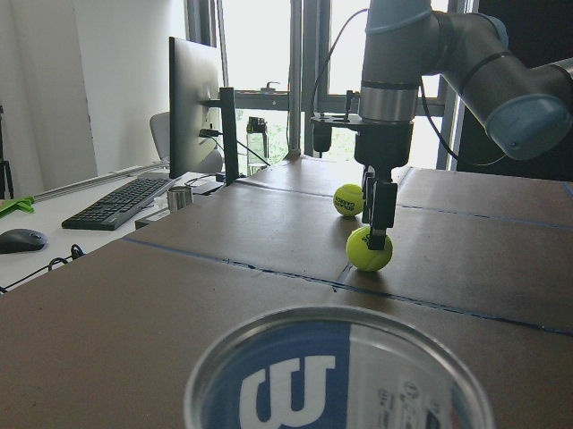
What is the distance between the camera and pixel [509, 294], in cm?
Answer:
56.4 centimetres
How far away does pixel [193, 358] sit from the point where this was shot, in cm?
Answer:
43.6 centimetres
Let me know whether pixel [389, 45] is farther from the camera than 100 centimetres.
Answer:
no
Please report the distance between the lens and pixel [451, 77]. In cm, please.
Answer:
54.2 centimetres
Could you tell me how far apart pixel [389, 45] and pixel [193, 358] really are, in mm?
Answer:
415 millimetres
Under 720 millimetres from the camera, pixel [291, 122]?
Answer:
no
